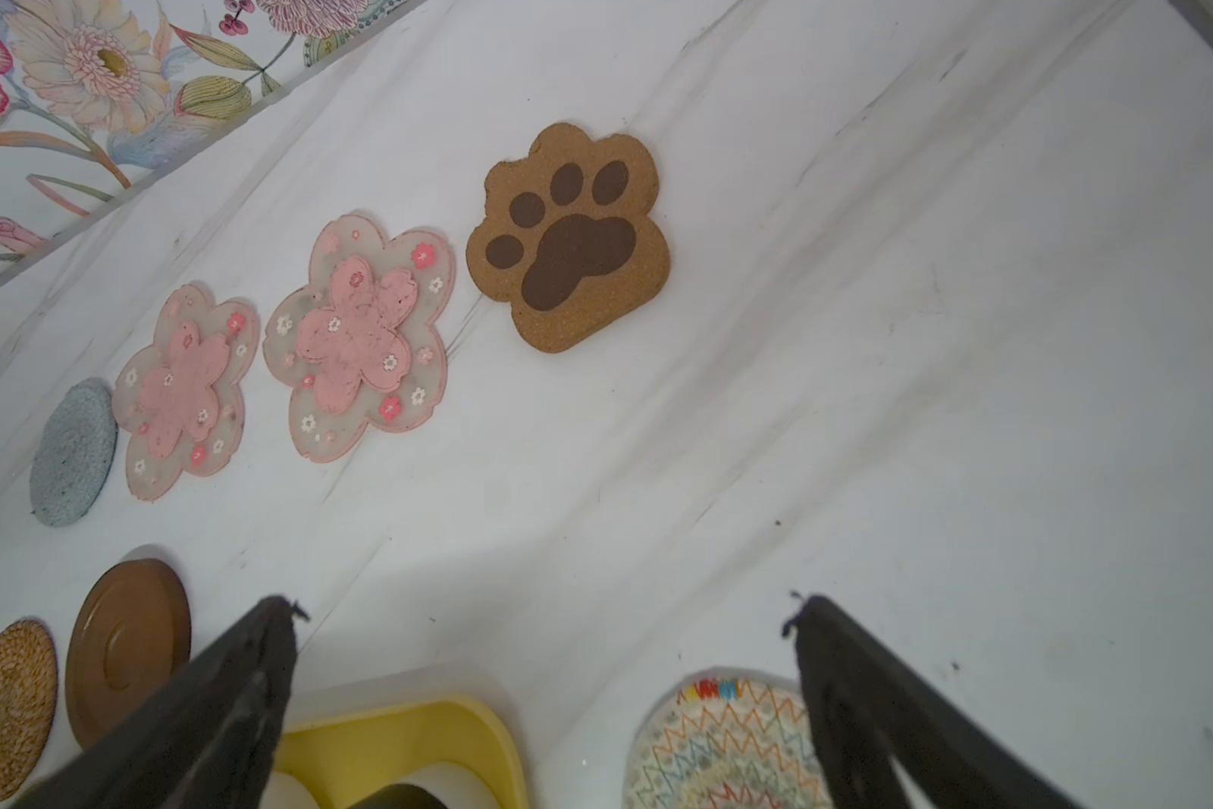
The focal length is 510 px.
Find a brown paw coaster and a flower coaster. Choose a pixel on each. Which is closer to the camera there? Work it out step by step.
Brown paw coaster: pixel (565, 249), depth ~ 28.1 cm
Flower coaster: pixel (353, 346), depth ~ 32.8 cm
Compare the depths: 28.1 < 32.8
Closer to the camera: brown paw coaster
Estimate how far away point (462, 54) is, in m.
0.357
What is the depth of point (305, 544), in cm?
30.8
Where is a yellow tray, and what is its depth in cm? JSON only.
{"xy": [348, 754], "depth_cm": 25.9}
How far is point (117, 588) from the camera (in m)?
0.349
